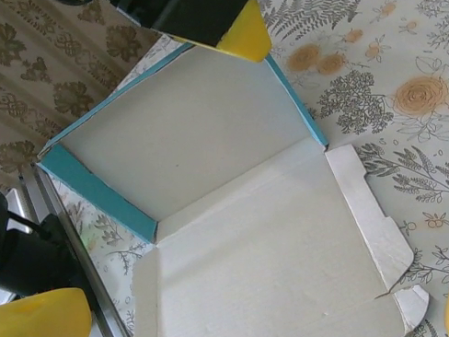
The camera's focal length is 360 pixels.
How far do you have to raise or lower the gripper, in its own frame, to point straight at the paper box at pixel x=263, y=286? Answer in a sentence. It's 5.0 in down.
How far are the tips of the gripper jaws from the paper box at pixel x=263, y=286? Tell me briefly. Looks like 7.4 in.
